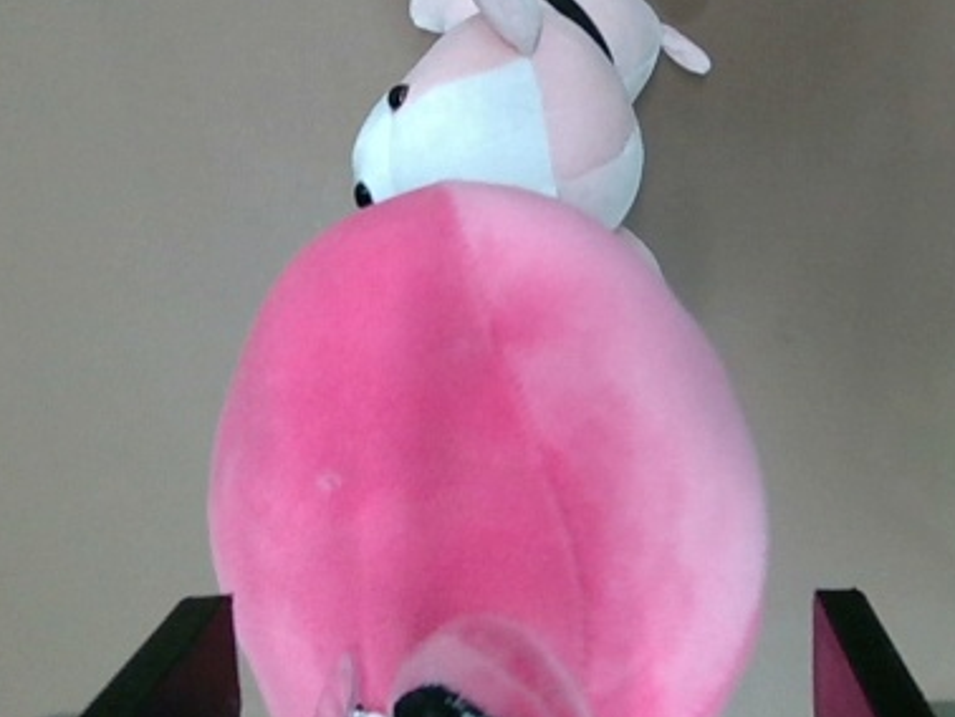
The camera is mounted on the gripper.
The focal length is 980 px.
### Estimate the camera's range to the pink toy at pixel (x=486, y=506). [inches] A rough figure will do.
~7 inches

